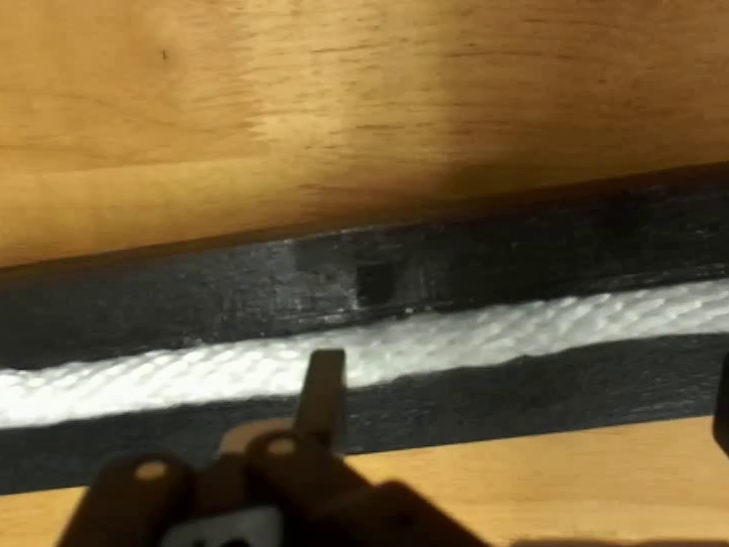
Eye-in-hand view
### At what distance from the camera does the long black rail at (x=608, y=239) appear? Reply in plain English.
It's about 18.3 centimetres away.

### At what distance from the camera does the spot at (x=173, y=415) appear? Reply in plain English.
It's about 20.9 centimetres away.

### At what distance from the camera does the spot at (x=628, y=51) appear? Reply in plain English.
It's about 21.7 centimetres away.

